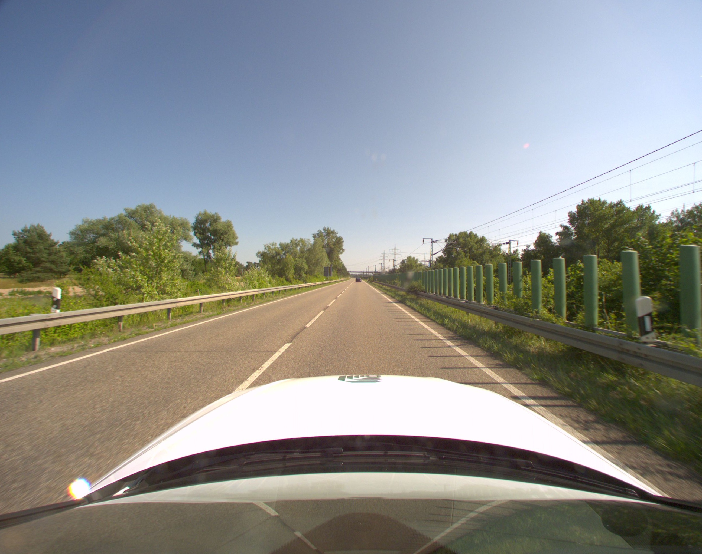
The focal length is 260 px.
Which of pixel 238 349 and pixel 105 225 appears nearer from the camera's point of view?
pixel 238 349

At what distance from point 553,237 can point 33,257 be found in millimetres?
122990

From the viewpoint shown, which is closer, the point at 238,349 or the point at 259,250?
the point at 238,349

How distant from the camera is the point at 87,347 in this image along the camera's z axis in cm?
586

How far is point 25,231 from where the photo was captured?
57.4 meters

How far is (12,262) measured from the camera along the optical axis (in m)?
55.9

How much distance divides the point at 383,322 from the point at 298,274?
5585cm

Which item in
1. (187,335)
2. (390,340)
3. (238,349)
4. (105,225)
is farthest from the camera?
(105,225)

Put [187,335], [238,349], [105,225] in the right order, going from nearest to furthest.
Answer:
1. [238,349]
2. [187,335]
3. [105,225]

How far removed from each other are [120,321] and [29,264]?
77111 mm

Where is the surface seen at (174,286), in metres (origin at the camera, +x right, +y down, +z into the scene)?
(-8.65, 0.54, 12.49)

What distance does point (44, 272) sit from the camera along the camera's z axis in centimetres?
5810

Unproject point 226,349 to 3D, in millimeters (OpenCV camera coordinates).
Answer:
(-2759, 1547, 5576)

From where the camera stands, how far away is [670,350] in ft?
9.64

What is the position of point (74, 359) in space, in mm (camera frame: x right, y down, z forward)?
(-5337, 1567, 4981)

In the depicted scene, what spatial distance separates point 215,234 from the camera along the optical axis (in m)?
70.5

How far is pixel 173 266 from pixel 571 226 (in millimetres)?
86182

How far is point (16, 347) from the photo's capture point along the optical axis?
5624 mm

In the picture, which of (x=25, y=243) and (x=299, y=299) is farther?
(x=25, y=243)

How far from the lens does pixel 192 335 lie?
278 inches

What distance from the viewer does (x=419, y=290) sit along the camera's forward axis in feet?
51.9

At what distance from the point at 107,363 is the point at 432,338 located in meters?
6.57

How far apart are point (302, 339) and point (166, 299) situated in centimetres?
671
